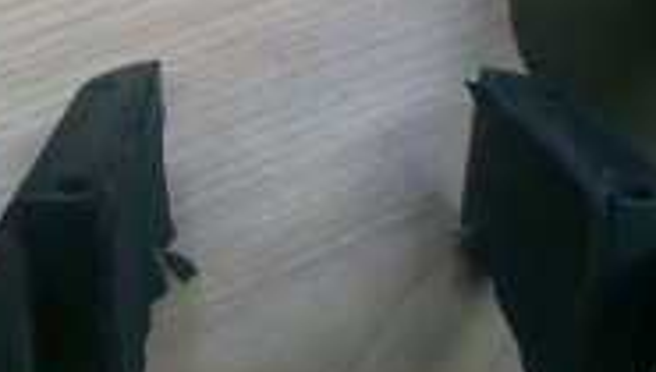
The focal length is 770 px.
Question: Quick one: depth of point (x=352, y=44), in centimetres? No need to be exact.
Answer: The camera is 12 cm from point (x=352, y=44).

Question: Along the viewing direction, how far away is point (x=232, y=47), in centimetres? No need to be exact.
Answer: Approximately 12 cm.

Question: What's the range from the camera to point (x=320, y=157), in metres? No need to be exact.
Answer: I'd estimate 0.12 m.

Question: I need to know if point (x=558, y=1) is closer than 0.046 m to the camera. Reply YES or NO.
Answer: NO.

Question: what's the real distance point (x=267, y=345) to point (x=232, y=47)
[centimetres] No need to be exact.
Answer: Close to 5 cm.

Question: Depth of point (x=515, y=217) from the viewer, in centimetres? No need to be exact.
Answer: Around 9 cm.

